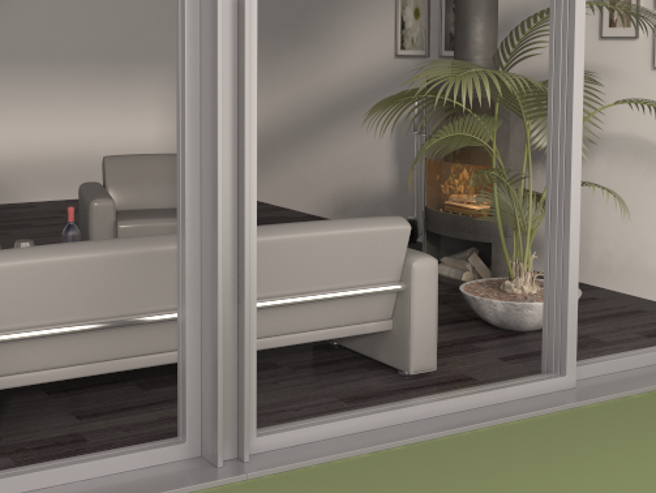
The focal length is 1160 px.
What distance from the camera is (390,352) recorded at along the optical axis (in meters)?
5.12

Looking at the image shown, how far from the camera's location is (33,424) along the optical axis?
445 cm

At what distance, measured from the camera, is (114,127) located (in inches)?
422

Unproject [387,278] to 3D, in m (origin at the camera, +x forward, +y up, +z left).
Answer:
(4.95, -0.13, -0.26)

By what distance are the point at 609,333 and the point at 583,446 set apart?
1715 mm

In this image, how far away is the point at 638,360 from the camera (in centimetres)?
515

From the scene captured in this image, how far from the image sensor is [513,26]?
7371 mm

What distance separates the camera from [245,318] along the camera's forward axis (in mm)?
3922

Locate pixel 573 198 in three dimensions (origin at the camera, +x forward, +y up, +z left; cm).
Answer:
(470, 19, -100)

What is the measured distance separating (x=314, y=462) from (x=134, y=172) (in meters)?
3.73

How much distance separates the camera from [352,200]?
921cm

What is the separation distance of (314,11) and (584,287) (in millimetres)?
3731

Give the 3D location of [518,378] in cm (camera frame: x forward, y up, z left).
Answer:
(499, -56, -81)

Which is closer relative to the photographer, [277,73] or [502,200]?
[502,200]

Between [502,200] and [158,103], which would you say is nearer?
[502,200]

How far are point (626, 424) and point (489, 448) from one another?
0.62 meters

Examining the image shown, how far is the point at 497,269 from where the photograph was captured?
22.2ft

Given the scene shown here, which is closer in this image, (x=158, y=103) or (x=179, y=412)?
(x=179, y=412)

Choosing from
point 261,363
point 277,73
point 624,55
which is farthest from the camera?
point 277,73

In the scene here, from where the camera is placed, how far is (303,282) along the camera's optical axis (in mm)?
4720

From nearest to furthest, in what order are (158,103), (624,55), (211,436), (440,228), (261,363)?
1. (211,436)
2. (261,363)
3. (624,55)
4. (440,228)
5. (158,103)

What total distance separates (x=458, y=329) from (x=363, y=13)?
3.70 meters

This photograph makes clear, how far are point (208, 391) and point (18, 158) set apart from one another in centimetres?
685
